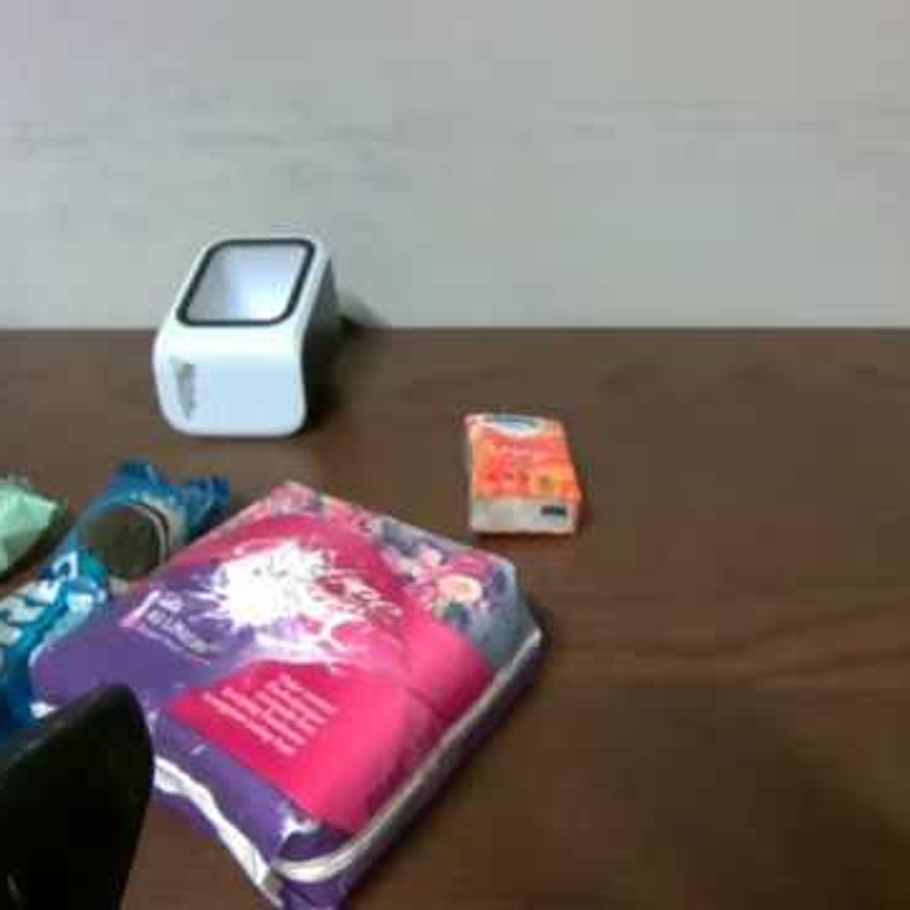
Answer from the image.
### If this photo were rotated 90 degrees clockwise, would the purple package at pixel (319,648) be below or above the orange Kleenex pack at pixel (521,468)?
Above.

### Moving at the same steady speed straight from the camera, which could the gripper reach last, the purple package at pixel (319,648) or the orange Kleenex pack at pixel (521,468)?
The orange Kleenex pack.

### Would a leftward swipe starting at the purple package at pixel (319,648), as seen by the camera, head toward the orange Kleenex pack at pixel (521,468)?
No.

### Compared with the orange Kleenex pack at pixel (521,468), does the purple package at pixel (319,648) need the focus ring turned more toward infinity?
No.

